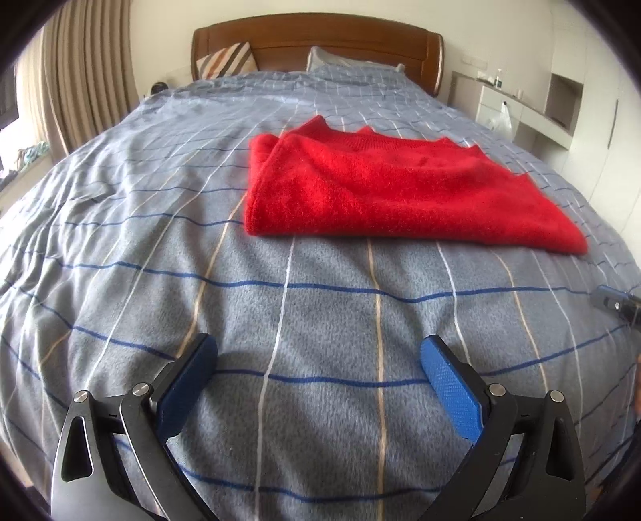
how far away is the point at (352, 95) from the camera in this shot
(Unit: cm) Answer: 79.2 cm
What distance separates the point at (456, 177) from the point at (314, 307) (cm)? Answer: 15.6 cm
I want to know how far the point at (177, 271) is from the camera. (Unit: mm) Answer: 127 mm
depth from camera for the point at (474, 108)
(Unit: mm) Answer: 1153 mm
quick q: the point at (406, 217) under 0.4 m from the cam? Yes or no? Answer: Yes
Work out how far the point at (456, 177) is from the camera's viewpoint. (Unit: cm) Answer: 17.0 cm
